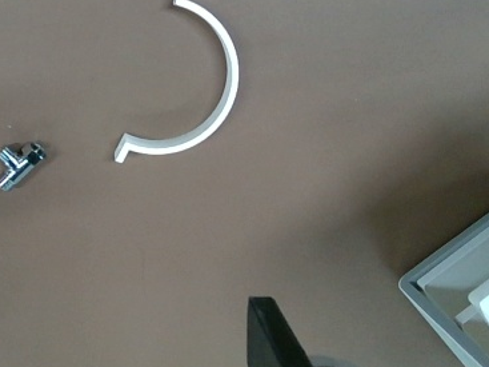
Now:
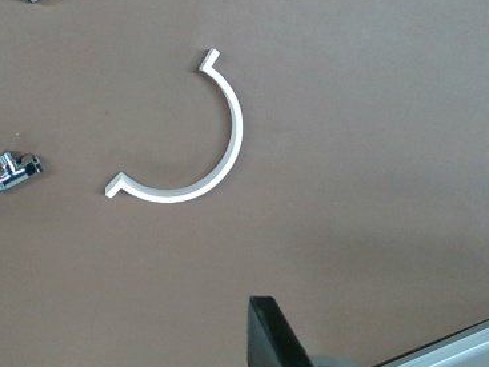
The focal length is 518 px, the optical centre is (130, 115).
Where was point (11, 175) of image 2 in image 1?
[16, 169]
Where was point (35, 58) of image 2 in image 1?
[1, 44]
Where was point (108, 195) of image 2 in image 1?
[119, 160]
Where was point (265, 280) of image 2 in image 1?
[302, 198]
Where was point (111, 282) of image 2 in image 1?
[148, 242]
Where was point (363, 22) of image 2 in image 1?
out of view
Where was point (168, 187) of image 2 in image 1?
[177, 134]
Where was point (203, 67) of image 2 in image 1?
[176, 1]
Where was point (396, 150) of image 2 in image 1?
[405, 26]
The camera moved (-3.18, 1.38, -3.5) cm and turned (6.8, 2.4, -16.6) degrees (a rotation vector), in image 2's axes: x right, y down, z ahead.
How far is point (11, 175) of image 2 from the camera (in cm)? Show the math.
Same point in image 1: (16, 169)
Lens distortion: small
Without the rotation = (16, 169) rotated by (-6.8, -2.4, 16.6) degrees = (-29, 193)
Disparity in x = -29 − 11 = -40 px
Pixels from centre = -29 − 130 = -159 px
Depth = (focal length × move right − pixels from centre × move ahead) ÷ disparity = (518 × (-3.18) − (-159) × (-3.5)) ÷ (-40) = (-1647.24 − 556.5) ÷ (-40) = -2203.74 ÷ (-40) = 55.1 cm
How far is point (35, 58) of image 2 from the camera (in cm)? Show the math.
Same point in image 1: (1, 44)
Lens distortion: small
Without the rotation = (1, 44) rotated by (-6.8, -2.4, 16.6) degrees = (-3, 68)
Disparity in x = -3 − 35 = -38 px
Pixels from centre = -3 − 130 = -133 px
Depth = (focal length × move right − pixels from centre × move ahead) ÷ disparity = (518 × (-3.18) − (-133) × (-3.5)) ÷ (-38) = (-1647.24 − 465.5) ÷ (-38) = -2112.74 ÷ (-38) = 55.6 cm
